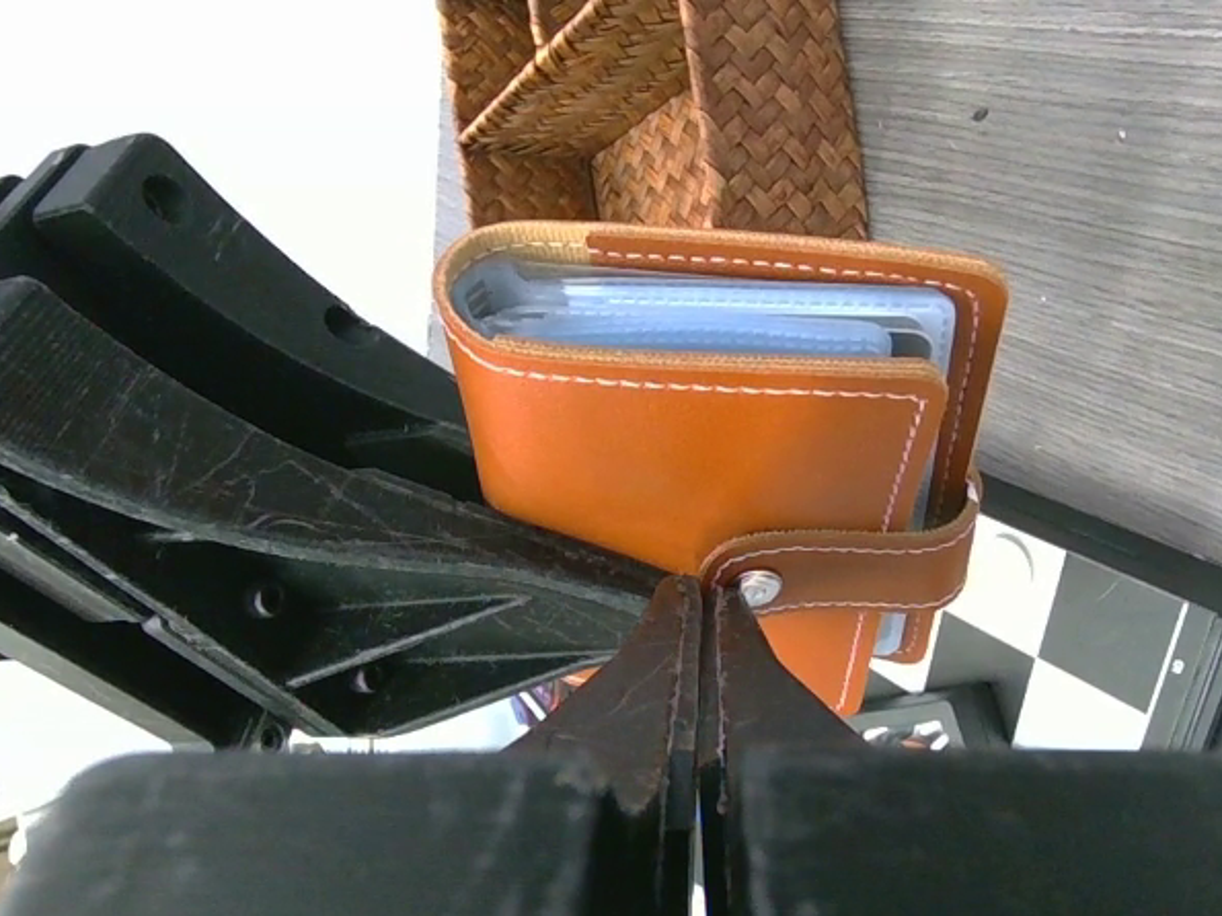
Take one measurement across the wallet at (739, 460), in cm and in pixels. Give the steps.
Actual size ≈ 8.2 cm
Edges: (470, 422), (978, 494)
Size in the image = √((978 − 470)² + (494 − 422)²) = 513 px
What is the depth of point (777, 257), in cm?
11.9
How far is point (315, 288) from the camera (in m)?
0.154
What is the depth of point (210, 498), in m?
0.127
